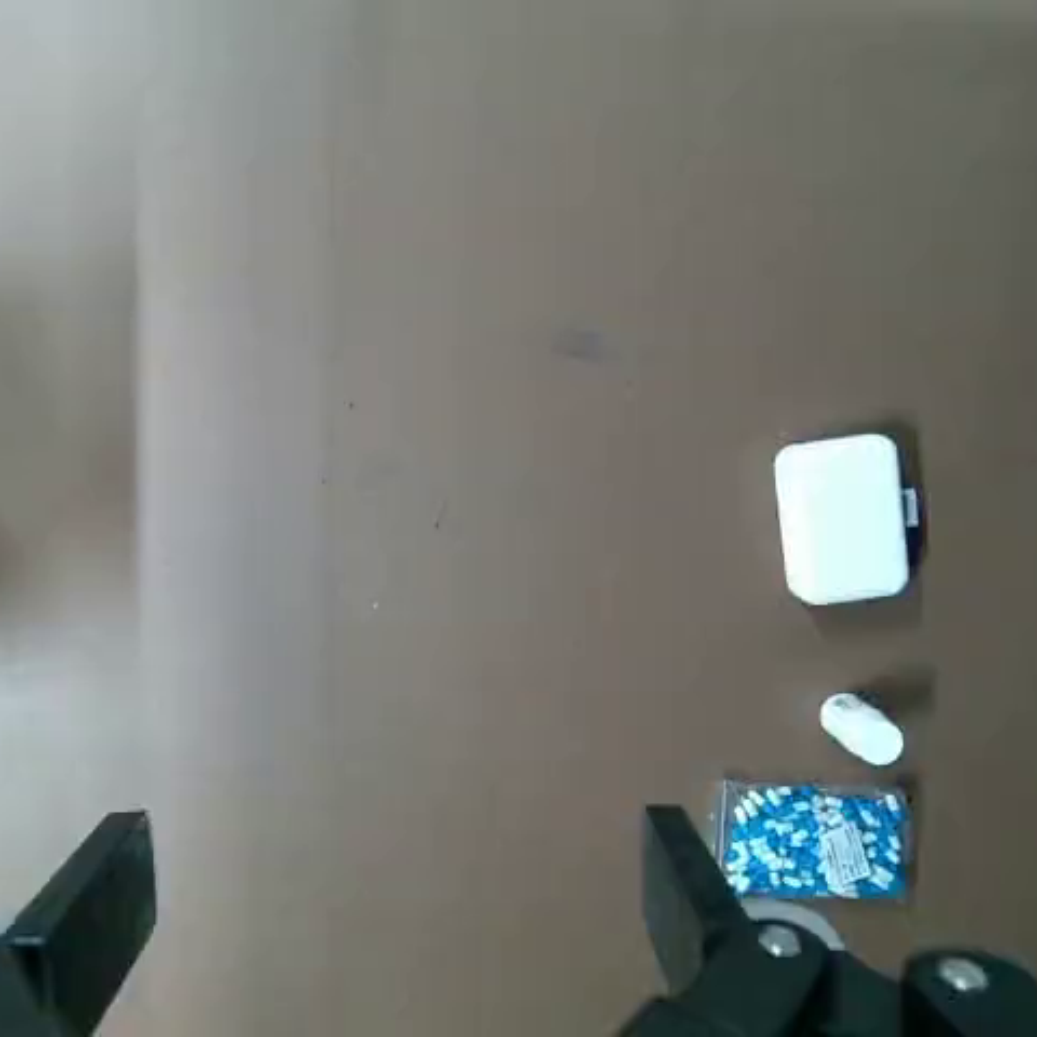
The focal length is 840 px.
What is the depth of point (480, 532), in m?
0.583
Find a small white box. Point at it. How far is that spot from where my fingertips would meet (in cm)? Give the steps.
Where the fingertips would meet: at (404, 815), depth ≈ 15.6 cm
Small white box: at (839, 487), depth ≈ 54.0 cm
Forward = object depth − fingertip depth = 54.0 − 15.6 = 38.4 cm
Right of the fingertips ≈ 26.1 cm
Down from the fingertips ≈ -7.7 cm
Straight-line distance = √(forward² + right² + down²) = √(38.4² + 26.1² + (-7.7)²) = 47.1 cm
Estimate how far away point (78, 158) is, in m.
0.563
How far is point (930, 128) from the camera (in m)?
0.553
